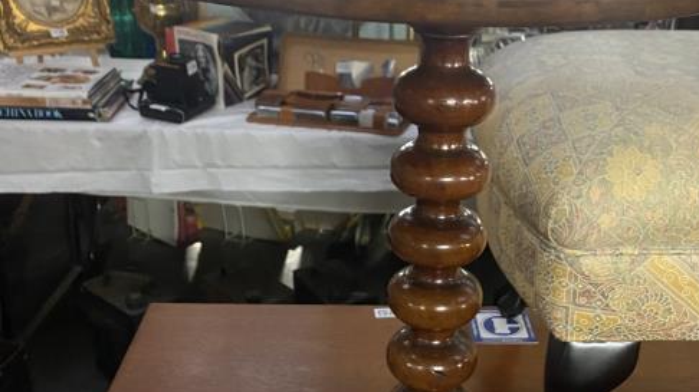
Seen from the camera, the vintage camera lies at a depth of 3.0 m.
